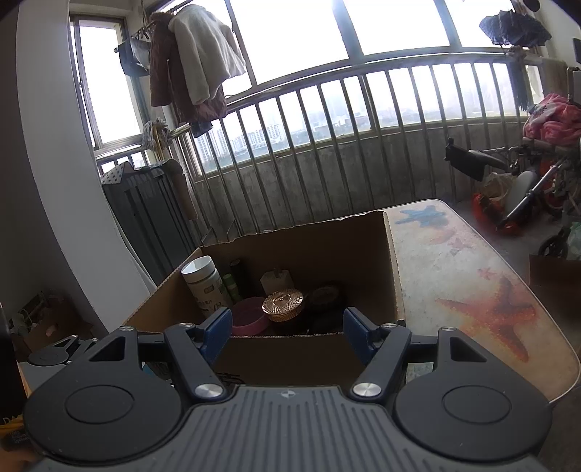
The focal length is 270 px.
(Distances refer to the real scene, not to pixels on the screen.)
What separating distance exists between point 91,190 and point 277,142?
48.16 inches

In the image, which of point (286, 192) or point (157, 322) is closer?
point (157, 322)

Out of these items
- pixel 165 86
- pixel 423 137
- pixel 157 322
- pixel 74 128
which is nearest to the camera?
pixel 157 322

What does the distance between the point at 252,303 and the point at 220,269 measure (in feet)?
0.340

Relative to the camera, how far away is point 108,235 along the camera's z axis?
912 mm

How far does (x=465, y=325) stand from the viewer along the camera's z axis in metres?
0.259

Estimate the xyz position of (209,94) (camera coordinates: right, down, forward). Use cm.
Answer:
(-42.9, -85.5, 127.8)

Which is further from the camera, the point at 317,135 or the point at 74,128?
the point at 317,135

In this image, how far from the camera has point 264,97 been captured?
1.558m

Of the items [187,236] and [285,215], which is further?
[285,215]

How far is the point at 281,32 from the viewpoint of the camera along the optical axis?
140.1 centimetres

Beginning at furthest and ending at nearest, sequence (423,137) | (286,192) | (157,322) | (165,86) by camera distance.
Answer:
(286,192)
(423,137)
(165,86)
(157,322)

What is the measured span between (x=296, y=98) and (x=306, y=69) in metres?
0.226

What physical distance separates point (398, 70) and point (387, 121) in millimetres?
343

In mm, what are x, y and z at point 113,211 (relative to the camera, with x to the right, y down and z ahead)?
(-769, -168, 1010)

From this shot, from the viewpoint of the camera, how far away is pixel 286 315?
1.340 feet

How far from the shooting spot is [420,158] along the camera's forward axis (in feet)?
4.798

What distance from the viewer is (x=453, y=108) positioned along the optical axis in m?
1.227

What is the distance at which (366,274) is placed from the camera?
44.9 cm

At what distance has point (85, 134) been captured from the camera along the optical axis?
857mm

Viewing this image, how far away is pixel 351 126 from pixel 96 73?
6.401ft

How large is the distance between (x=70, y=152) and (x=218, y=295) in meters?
0.867

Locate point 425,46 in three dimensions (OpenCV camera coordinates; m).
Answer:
(0.860, -1.262, 1.156)
